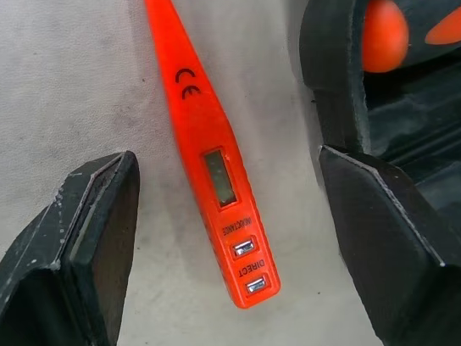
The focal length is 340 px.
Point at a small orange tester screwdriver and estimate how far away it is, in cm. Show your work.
Position in the image: (204, 132)
Opposite edges: (177, 148), (232, 129)
Span in pixels = √((232 - 177)² + (148 - 129)²) = 58 px
Actual span ≈ 1.8 cm
Depth = focal length · actual span / span in pixels = 340 · 1.8 / 58 = 10.6 cm
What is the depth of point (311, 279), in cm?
13.5
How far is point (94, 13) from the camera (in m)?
0.09
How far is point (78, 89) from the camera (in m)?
0.10
